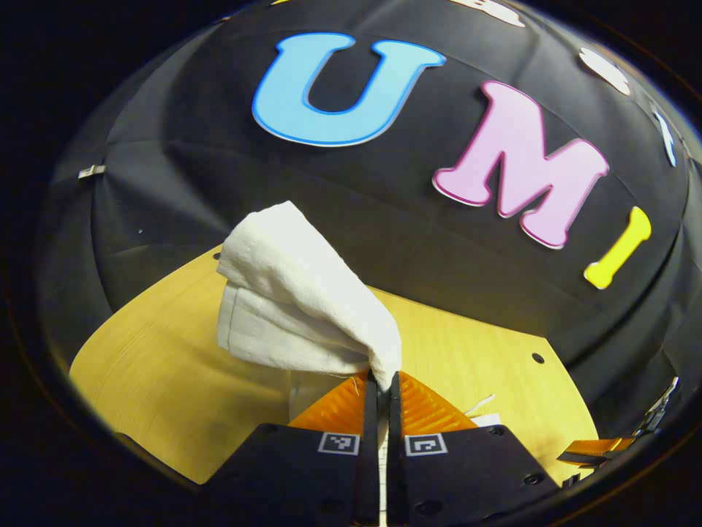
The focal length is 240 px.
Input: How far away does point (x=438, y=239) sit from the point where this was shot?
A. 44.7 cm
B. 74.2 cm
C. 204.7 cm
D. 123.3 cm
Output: A. 44.7 cm
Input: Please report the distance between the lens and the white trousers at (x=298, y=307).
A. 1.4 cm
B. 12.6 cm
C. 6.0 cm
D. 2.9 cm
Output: B. 12.6 cm
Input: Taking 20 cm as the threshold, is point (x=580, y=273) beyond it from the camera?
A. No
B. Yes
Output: B. Yes
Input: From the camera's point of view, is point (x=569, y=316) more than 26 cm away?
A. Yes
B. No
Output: A. Yes
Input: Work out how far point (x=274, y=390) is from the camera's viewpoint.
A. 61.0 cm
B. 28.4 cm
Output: B. 28.4 cm
